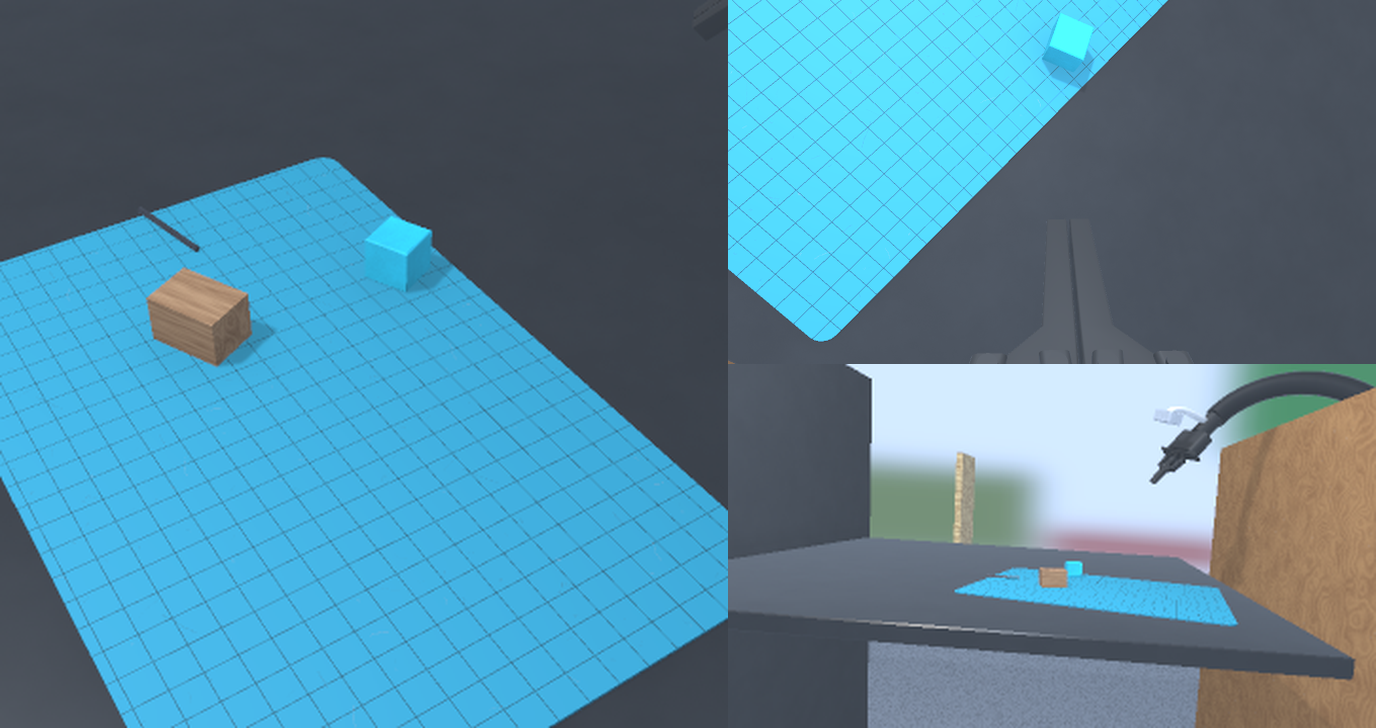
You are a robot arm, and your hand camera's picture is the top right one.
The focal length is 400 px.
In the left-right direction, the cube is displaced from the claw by 16 mm to the right.
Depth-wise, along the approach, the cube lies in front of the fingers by 250 mm.
